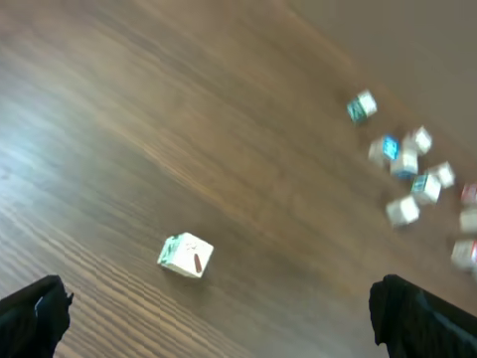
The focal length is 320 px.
To get my fingers lined up with the cream cube at (187,252), which way and how far do I move sideways?
A. left: 3.2 centimetres
B. right: 3.2 centimetres
=> A.
Approach-axis distance from fingertips to the cream cube at (187,252), please.
A. 15.5 centimetres
B. 25.6 centimetres
=> A.
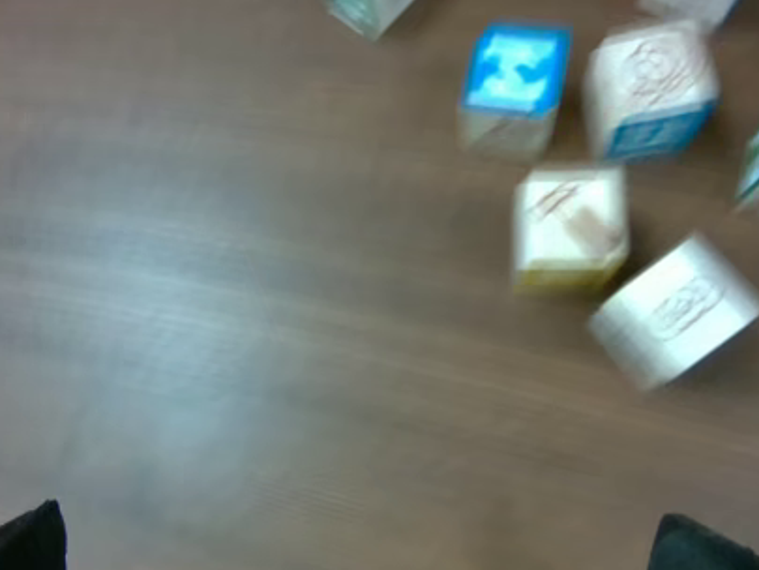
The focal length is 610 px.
To get my fingers lined up with the cream cube at (690,302), which way and how far do I move sideways?
A. left: 10.0 centimetres
B. right: 10.0 centimetres
=> B.
Approach-axis distance from fingertips to the cream cube at (690,302), please.
A. 9.7 centimetres
B. 14.7 centimetres
=> A.
